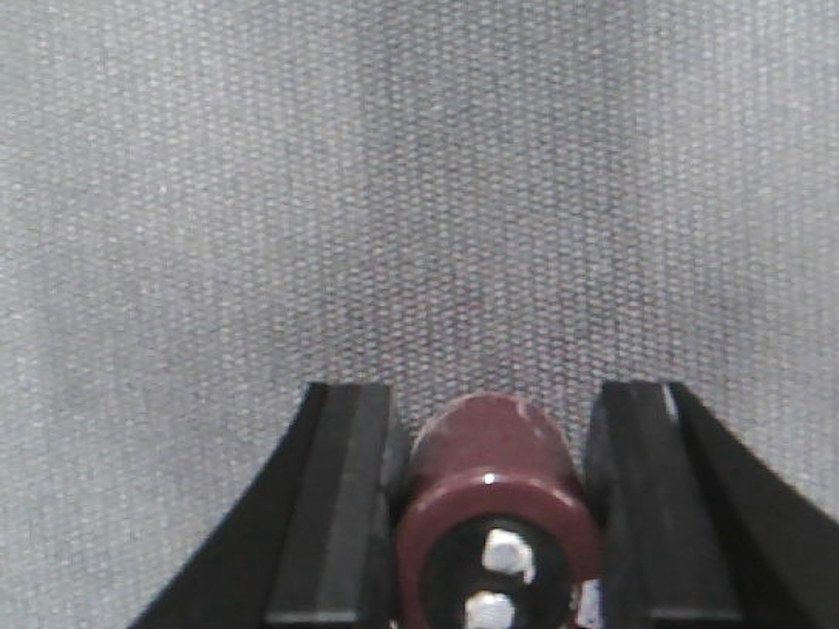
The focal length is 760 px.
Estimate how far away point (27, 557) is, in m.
0.160
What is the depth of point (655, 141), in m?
0.148
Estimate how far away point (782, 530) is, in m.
0.073
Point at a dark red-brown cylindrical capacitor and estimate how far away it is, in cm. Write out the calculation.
Location: (499, 537)
Edge pixels: (405, 511), (589, 511)
Apparent size = 589 - 405 = 184 px
Real size ~ 2.2 cm
Distance = focal length * real size / apparent size = 760 * 2.2 / 184 = 9.1 cm
